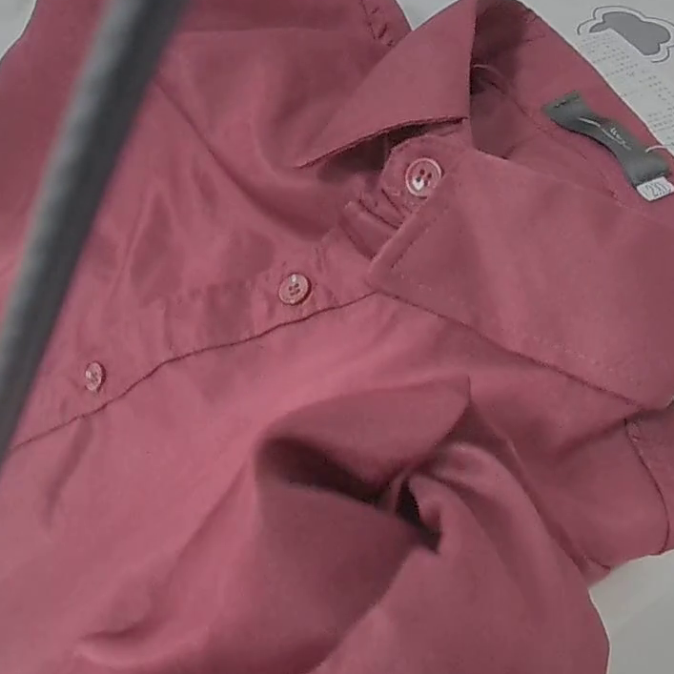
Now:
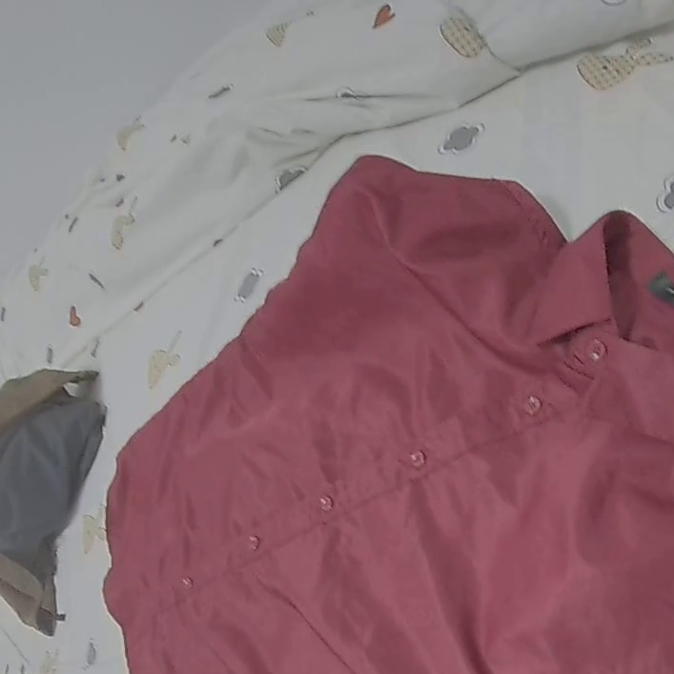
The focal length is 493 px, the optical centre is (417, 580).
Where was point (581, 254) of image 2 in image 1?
[429, 32]
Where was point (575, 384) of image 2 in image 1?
[373, 245]
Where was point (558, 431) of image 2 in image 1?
[335, 332]
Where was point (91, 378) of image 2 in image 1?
out of view
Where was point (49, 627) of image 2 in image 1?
out of view
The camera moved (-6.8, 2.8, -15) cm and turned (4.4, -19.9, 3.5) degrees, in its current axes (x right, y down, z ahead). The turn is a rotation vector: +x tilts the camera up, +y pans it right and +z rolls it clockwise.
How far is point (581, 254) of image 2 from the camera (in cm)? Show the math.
Same point in image 1: (429, 32)
Lens distortion: too large to triangulate
Estimated depth ≈ 26.7 cm
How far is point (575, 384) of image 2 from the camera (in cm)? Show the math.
Same point in image 1: (373, 245)
Lens distortion: too large to triangulate
Estimated depth ≈ 28.6 cm
